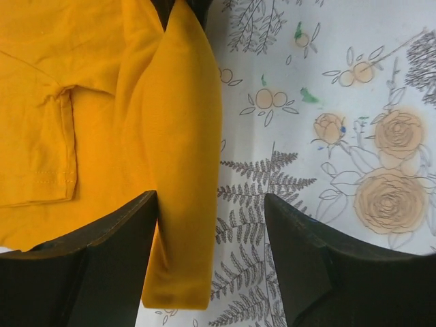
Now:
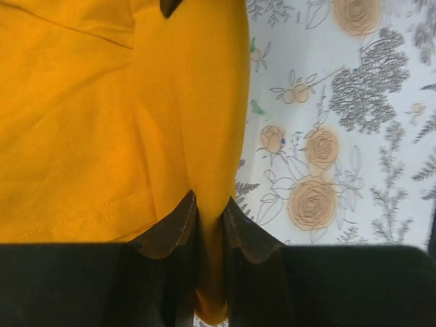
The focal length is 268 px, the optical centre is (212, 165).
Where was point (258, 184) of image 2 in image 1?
[314, 179]
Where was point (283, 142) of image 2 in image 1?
[342, 130]
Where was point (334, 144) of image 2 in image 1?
[416, 128]
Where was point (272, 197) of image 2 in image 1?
[332, 194]
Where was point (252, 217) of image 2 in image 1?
[310, 215]
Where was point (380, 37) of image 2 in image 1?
out of view
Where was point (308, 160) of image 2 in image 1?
[378, 149]
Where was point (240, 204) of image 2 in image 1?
[294, 201]
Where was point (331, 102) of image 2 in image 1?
[408, 77]
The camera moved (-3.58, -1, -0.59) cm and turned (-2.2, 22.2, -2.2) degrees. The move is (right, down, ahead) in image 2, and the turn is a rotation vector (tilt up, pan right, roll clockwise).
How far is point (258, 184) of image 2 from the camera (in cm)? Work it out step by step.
Match in image 1: (314, 179)
Lens distortion: small
Without the rotation = (314, 179) rotated by (2.2, -22.2, 2.2) degrees = (205, 170)
Parallax in x = 205 - 258 = -53 px
Pixels from centre = 205 - 212 = -7 px
Depth = (focal length × move right - pixels from centre × move ahead) / parallax = (268 × (-3.58) - (-7) × (-0.59)) / (-53) = (-959.44 - 4.13) / (-53) = -963.57 / (-53) = 18.2 cm
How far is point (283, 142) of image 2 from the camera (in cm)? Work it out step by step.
Match in image 1: (342, 130)
Lens distortion: small
Without the rotation = (342, 130) rotated by (2.2, -22.2, 2.2) degrees = (231, 126)
Parallax in x = 231 - 283 = -52 px
Pixels from centre = 231 - 212 = 19 px
Depth = (focal length × move right - pixels from centre × move ahead) / parallax = (268 × (-3.58) - 19 × (-0.59)) / (-52) = (-959.44 - (-11.21)) / (-52) = -948.23 / (-52) = 18.2 cm
